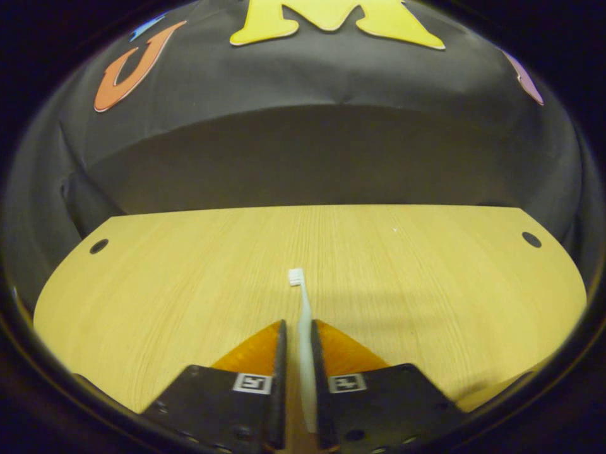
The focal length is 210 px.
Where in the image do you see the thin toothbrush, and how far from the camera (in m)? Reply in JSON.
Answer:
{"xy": [305, 328], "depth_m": 0.147}

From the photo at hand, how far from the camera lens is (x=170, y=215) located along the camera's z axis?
0.368m

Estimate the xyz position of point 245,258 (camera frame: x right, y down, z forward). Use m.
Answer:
(-0.071, 0.044, 0.240)

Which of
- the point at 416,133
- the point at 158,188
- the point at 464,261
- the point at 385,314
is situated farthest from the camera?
the point at 158,188

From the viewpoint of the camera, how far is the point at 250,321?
0.157 metres

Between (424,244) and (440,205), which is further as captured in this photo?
(440,205)

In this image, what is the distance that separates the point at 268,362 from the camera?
8.4cm

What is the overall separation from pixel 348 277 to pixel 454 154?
0.296 m

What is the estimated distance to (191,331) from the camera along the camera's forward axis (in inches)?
5.52

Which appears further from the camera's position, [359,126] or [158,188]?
[158,188]

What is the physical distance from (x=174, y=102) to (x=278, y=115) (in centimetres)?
19.3

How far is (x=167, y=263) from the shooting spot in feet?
0.758

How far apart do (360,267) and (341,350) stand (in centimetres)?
12.8

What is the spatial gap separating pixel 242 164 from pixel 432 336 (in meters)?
0.353

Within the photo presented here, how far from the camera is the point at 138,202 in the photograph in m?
0.365

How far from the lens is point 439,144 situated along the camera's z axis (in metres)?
0.245

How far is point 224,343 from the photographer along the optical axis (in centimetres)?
13.3

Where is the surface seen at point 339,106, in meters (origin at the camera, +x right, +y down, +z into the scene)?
(0.050, -0.190, 0.230)
